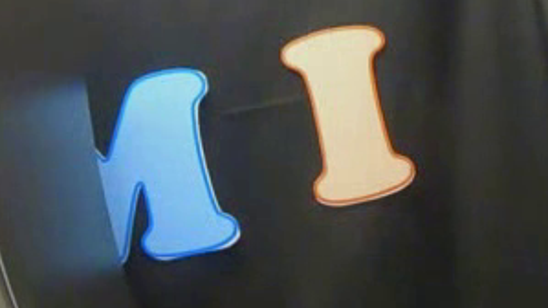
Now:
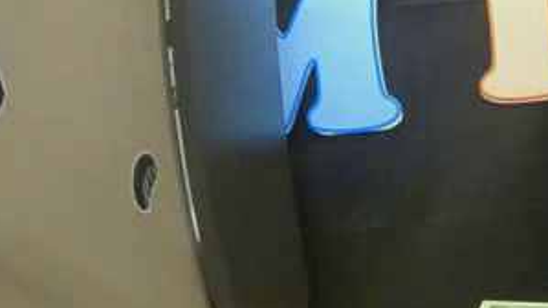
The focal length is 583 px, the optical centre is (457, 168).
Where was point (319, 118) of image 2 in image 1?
[155, 243]
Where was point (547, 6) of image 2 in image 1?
[372, 99]
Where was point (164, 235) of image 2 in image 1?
out of view
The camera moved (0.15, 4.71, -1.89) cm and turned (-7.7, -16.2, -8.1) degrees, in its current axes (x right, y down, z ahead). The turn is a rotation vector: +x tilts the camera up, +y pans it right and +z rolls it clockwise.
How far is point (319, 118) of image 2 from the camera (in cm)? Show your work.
In image 1: (155, 243)
Lens distortion: too large to triangulate
Depth by eye ~ 85.5 cm
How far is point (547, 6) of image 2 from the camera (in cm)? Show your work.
In image 1: (372, 99)
Lens distortion: too large to triangulate
Depth by eye ~ 90.7 cm
